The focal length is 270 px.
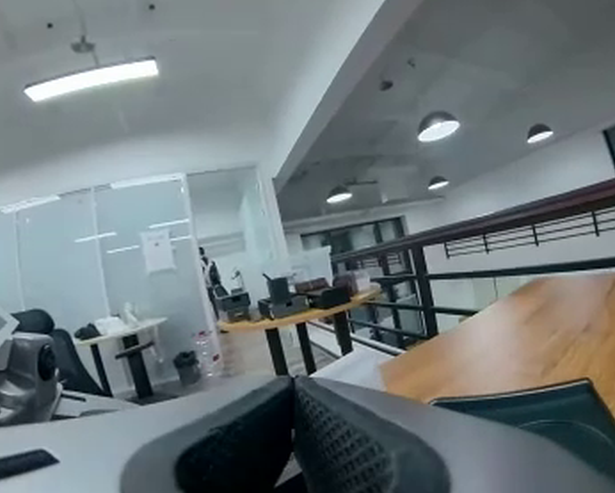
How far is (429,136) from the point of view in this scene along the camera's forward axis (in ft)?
10.576

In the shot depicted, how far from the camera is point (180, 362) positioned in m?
2.737

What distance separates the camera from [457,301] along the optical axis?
23.840 feet

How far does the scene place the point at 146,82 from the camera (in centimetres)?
275.7

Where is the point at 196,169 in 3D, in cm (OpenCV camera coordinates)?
(-145.2, -100.7, 328.3)

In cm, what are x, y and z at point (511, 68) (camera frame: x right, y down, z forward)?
(370.2, -315.4, 368.0)

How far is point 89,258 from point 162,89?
93.43 inches

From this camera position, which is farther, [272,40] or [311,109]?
[272,40]

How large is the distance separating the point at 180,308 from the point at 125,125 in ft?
8.422

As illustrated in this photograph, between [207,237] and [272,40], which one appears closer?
[272,40]

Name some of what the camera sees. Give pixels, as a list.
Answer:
- container [555, 429]

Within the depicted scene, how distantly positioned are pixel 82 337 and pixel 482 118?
26.740 ft

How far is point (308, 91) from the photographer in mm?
2205

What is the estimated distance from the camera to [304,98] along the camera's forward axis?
2.311m

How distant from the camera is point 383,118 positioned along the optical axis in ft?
16.459

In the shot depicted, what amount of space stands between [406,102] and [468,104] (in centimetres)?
154.7

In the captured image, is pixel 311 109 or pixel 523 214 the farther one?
pixel 311 109

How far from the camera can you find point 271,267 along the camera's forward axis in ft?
5.792
